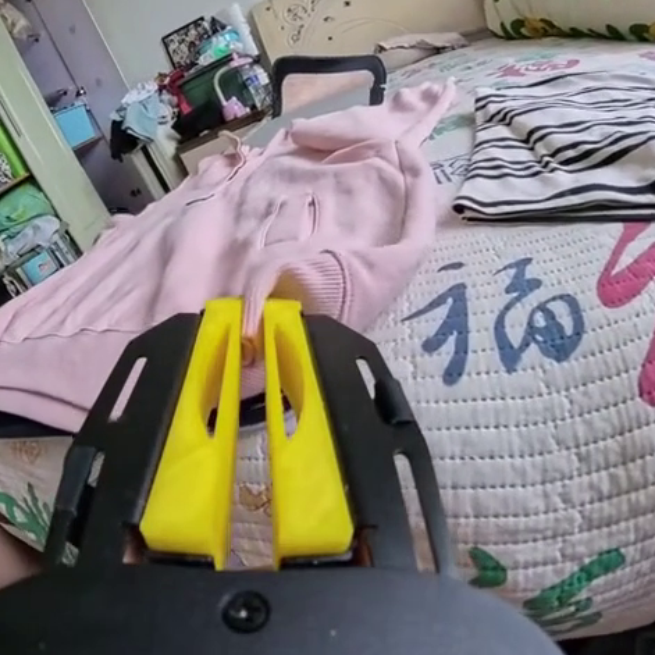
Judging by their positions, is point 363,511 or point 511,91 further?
point 511,91

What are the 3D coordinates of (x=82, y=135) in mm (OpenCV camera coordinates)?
(-1900, -1538, 2457)

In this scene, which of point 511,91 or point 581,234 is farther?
point 511,91

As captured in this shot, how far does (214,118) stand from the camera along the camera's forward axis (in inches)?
79.97

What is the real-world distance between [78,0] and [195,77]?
1.442 metres

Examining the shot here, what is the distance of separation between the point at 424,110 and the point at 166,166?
2.033 metres

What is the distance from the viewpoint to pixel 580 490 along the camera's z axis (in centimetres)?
17.2

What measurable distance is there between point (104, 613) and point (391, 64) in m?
2.129

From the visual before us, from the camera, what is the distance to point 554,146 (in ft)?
1.182

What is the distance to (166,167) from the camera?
220.7 centimetres

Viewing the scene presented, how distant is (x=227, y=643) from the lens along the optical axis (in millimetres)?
41

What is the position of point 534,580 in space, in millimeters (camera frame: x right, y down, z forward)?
(114, 131, 170)

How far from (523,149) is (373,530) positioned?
469 mm

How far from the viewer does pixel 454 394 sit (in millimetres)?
213

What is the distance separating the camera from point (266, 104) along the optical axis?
200.3 cm

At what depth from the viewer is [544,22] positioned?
3.901 ft

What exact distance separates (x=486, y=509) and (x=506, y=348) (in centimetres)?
8.9

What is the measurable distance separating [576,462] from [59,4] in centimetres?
378.8

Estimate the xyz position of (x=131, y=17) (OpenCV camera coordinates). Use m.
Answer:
(-1.327, -2.273, 2.039)

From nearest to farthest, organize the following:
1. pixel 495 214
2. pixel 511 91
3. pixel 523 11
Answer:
pixel 495 214 < pixel 511 91 < pixel 523 11

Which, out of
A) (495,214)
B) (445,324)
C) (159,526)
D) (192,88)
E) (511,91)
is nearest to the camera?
(159,526)

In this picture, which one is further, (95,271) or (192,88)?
(192,88)

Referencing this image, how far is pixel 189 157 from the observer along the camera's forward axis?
2096 millimetres
